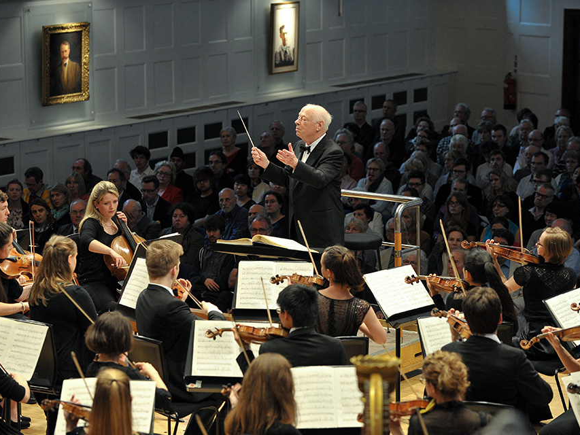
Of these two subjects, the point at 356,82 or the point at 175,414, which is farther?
the point at 356,82

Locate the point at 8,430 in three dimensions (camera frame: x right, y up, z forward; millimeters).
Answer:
(-1190, -901, 7684)

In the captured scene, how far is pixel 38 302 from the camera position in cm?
861

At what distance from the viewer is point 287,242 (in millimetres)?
9524

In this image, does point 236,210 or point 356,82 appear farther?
point 356,82

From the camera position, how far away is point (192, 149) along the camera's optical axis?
22316 millimetres

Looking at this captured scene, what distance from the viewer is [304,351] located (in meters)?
7.03

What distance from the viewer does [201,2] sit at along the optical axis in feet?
74.4

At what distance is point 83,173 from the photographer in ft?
59.0

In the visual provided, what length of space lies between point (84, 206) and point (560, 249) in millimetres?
6085

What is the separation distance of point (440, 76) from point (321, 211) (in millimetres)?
18615

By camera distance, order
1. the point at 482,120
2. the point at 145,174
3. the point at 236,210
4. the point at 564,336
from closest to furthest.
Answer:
the point at 564,336 → the point at 236,210 → the point at 145,174 → the point at 482,120

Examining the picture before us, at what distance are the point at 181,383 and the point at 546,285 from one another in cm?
243

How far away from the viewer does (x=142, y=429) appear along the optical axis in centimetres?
650

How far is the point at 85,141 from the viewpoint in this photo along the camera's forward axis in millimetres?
20039

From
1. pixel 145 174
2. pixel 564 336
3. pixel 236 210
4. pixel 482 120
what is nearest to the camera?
pixel 564 336

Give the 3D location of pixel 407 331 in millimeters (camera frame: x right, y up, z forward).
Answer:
(801, -775, 12365)

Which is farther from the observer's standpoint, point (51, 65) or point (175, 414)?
point (51, 65)

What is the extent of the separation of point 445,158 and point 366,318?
10.6 m

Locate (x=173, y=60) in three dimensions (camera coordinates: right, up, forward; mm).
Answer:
(-1433, 1940, 22395)

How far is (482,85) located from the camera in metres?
28.2

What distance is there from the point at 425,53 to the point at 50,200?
1339cm

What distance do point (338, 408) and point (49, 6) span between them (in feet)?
44.2
